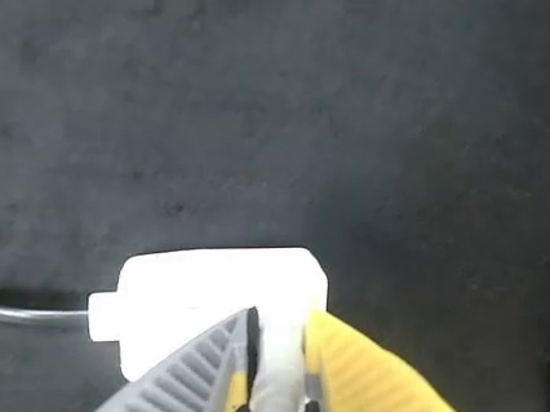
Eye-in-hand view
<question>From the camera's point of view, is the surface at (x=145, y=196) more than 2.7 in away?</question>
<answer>yes</answer>
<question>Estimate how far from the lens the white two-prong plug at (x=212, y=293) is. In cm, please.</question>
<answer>14.5 cm from the camera.</answer>
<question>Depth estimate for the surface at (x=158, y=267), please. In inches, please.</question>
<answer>That's 5.9 in.</answer>
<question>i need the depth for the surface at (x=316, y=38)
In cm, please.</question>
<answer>Looks like 14.6 cm.</answer>
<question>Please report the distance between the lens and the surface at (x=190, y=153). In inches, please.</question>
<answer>Maybe 5.9 in.</answer>
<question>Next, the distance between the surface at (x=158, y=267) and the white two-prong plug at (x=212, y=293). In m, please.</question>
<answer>The distance is about 0.016 m.</answer>
